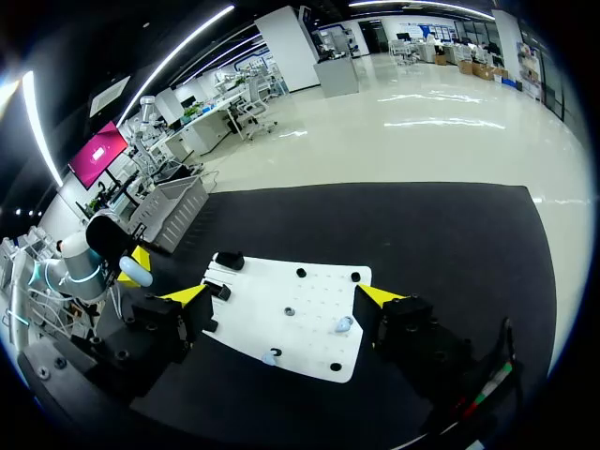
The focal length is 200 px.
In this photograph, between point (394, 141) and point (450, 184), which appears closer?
point (450, 184)

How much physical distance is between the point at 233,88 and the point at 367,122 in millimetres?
2962

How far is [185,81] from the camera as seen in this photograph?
408.6cm

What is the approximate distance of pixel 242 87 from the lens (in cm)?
322.0

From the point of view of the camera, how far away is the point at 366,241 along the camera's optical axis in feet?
0.935

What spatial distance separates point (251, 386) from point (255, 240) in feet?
0.853

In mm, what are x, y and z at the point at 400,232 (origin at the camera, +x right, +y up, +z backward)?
(171, -20, -269)

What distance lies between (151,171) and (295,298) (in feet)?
9.657

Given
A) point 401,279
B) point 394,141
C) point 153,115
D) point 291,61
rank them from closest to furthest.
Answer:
point 401,279, point 394,141, point 153,115, point 291,61

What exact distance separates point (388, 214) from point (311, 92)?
4.706 metres

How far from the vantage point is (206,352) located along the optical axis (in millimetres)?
246

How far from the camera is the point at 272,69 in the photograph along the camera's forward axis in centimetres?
400.4

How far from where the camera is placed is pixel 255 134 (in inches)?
123.50

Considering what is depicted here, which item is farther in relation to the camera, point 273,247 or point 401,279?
point 273,247

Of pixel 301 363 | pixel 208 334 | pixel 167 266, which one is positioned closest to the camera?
pixel 301 363

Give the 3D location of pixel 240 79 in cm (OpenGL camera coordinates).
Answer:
(-103.2, 298.5, -337.1)

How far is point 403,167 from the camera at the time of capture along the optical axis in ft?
4.410

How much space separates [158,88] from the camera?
359.5cm

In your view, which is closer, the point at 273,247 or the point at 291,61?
the point at 273,247

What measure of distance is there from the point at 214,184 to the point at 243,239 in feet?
7.292

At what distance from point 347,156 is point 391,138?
0.519 meters

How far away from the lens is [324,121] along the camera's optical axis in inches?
98.33

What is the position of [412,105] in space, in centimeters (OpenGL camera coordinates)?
(167.0, 154.5, -198.1)
